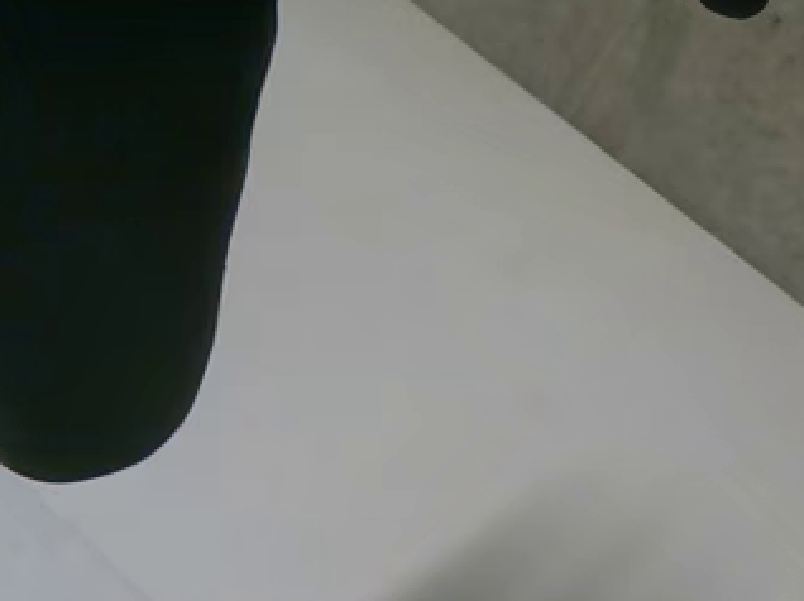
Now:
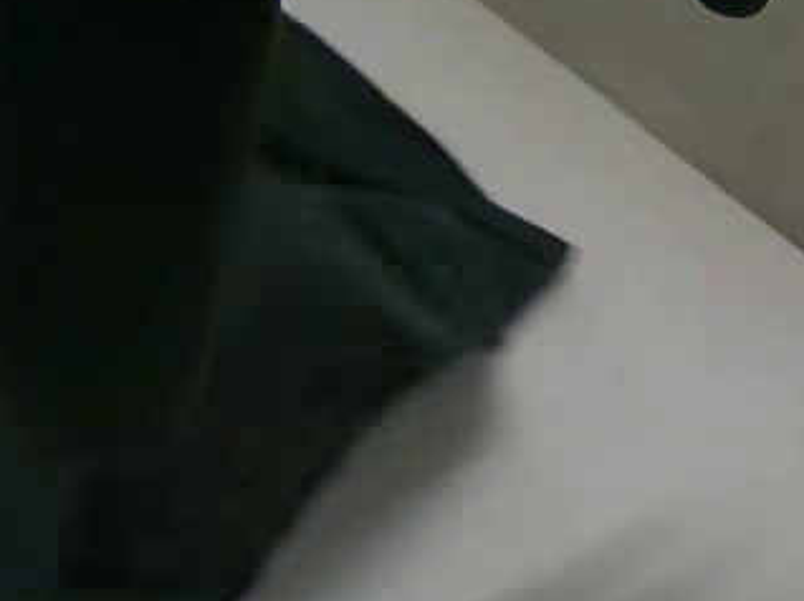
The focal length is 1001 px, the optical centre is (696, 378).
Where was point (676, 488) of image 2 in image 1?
[481, 394]
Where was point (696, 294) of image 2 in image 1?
[501, 201]
